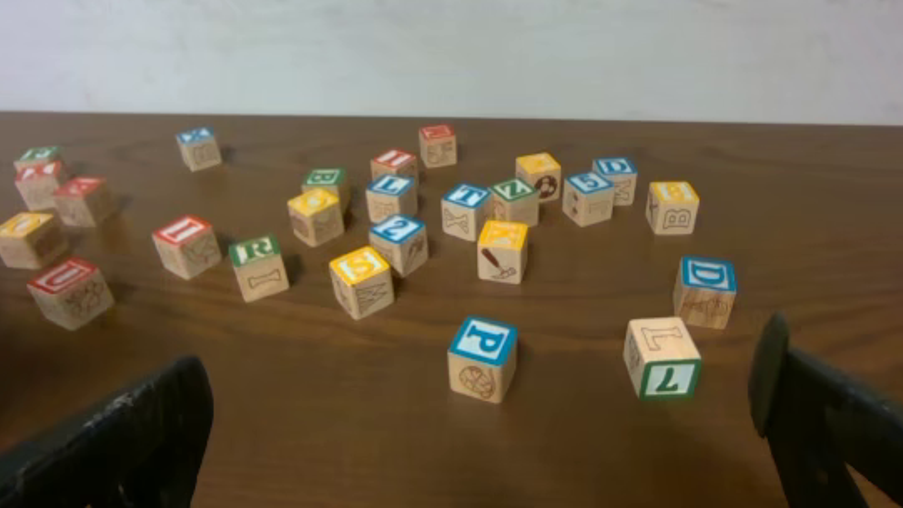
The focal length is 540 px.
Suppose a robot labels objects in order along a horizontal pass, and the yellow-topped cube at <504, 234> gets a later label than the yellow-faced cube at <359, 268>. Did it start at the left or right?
left

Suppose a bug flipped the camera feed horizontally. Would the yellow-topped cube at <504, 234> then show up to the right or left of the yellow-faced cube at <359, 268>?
left

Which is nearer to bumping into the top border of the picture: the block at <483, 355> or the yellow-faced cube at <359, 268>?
the yellow-faced cube

